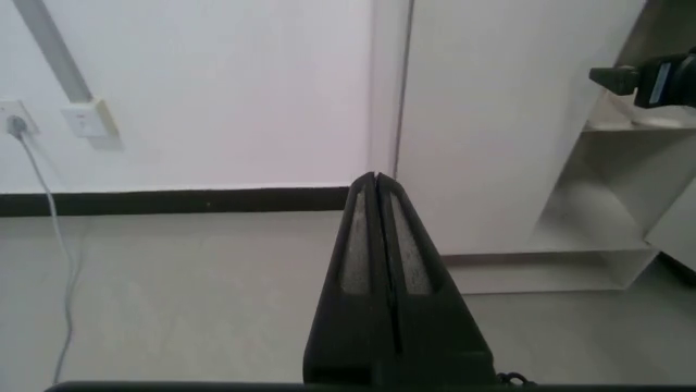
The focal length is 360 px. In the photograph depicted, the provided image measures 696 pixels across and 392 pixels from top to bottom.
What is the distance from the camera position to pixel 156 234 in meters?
0.670

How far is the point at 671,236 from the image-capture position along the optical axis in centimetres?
49.0

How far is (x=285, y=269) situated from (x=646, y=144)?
1.952ft

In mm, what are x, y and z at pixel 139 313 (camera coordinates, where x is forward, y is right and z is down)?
(567, -332, 183)

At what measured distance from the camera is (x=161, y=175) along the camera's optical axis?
65.1cm

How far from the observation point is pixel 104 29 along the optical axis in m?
0.496

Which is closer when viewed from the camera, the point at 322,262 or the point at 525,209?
the point at 525,209

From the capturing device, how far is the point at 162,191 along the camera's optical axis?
2.185 ft

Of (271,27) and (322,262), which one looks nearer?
(271,27)

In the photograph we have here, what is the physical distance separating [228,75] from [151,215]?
33.9 centimetres

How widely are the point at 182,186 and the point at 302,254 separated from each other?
0.862 feet

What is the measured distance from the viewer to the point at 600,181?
0.601 metres

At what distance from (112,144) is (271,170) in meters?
0.272

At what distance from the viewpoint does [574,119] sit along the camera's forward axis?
1.215 feet

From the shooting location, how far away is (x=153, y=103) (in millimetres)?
566

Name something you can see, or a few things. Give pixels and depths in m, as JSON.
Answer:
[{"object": "floor", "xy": [195, 282], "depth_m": 0.604}]

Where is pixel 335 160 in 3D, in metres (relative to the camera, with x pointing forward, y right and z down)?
(0.647, -0.019, -0.071)

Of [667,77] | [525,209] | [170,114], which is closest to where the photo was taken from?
[667,77]
